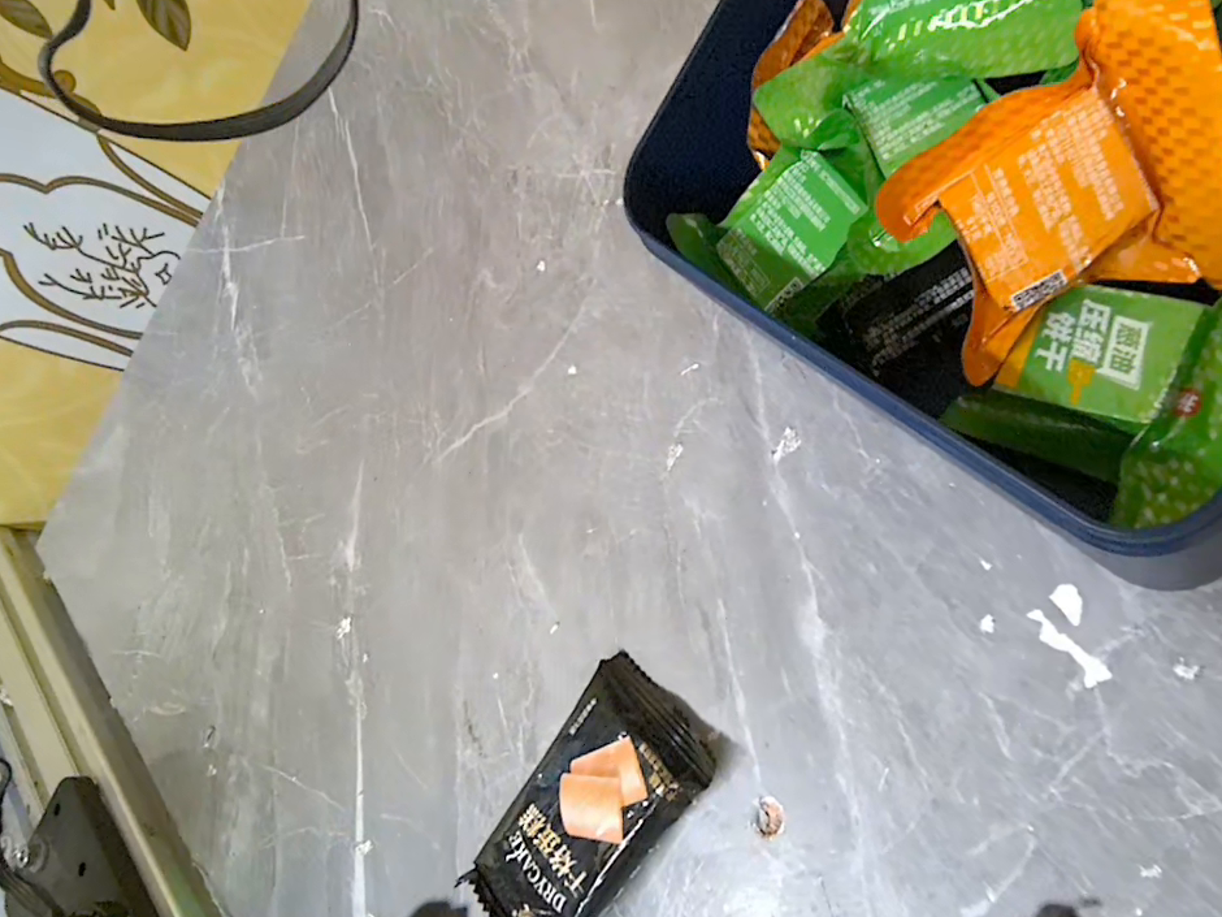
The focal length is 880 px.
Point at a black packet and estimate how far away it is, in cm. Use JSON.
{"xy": [547, 877], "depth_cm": 26.8}
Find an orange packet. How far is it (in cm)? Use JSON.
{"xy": [1155, 64], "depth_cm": 19.9}
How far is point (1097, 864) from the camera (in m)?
0.210
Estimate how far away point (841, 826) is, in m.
0.242
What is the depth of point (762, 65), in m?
0.272
